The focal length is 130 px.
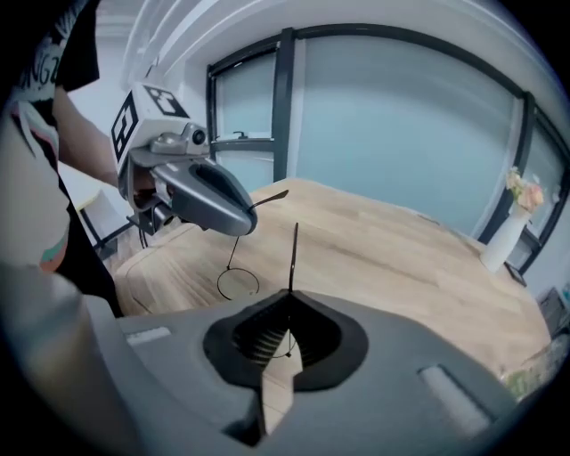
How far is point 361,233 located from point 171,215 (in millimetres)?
375

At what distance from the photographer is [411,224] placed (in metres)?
0.365

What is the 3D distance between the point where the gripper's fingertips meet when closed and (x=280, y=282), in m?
0.104

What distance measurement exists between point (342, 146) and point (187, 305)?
1.030m

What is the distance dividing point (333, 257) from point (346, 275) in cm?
4.4

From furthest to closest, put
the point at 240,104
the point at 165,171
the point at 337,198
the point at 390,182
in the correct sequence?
1. the point at 240,104
2. the point at 390,182
3. the point at 337,198
4. the point at 165,171

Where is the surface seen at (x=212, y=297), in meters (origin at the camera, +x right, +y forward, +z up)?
(-0.111, 0.172, -0.109)

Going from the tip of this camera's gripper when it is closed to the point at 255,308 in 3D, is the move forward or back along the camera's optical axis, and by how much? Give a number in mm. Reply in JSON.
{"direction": "back", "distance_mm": 36}

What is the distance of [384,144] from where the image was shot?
2.109 ft

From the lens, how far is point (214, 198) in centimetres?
11.2

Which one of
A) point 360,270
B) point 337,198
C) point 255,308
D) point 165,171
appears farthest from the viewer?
point 337,198

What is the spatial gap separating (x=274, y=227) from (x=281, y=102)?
0.921 m

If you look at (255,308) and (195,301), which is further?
(195,301)

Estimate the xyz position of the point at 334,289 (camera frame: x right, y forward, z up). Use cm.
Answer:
(7.4, 19.4, -10.0)

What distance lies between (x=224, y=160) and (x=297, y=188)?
1199 millimetres

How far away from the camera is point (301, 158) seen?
3.196 feet

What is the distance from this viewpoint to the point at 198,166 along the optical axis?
0.128 metres

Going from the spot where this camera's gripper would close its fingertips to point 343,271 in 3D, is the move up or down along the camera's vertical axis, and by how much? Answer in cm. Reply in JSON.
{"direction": "down", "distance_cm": 2.9}

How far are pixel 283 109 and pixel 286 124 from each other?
0.335 ft

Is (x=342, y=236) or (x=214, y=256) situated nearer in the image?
(x=214, y=256)

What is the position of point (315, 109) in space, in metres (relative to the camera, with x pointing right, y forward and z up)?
(0.193, 0.738, 0.777)

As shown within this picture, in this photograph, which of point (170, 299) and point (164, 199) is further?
point (170, 299)

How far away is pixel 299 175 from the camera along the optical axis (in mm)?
1053

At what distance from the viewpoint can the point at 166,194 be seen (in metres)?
0.100

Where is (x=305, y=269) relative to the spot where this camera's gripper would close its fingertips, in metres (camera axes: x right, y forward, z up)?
(0.038, 0.119, -0.024)

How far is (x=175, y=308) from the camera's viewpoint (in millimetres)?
148

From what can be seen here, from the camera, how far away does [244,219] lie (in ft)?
0.400
